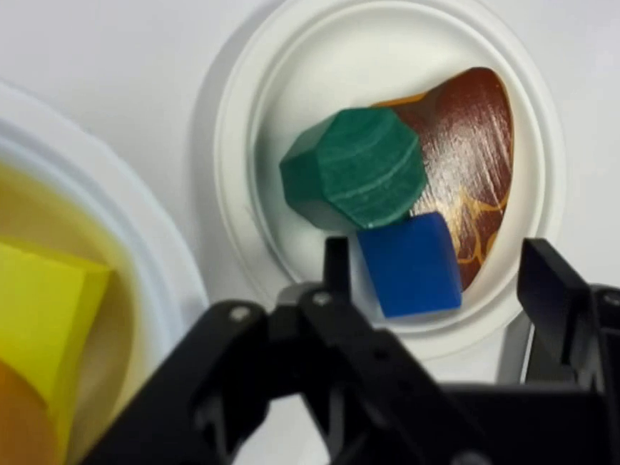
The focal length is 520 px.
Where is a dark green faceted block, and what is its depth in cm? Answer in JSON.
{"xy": [370, 168], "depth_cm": 16.8}
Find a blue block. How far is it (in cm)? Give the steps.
Pixel: (412, 264)
Opposite edges: (369, 280), (455, 257)
Size in the image = √((455 - 369)² + (280 - 257)²) = 89 px
Actual size ≈ 3.4 cm
Distance from the camera = focal length × actual size / size in the image = 520 × 3.4 / 89 = 19.9 cm
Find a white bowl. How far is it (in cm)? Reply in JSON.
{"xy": [163, 236], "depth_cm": 12.5}
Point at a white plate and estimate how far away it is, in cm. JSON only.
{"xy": [370, 45], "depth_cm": 20.6}
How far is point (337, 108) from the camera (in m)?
0.203
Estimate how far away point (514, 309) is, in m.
0.223
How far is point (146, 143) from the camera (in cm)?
17.7
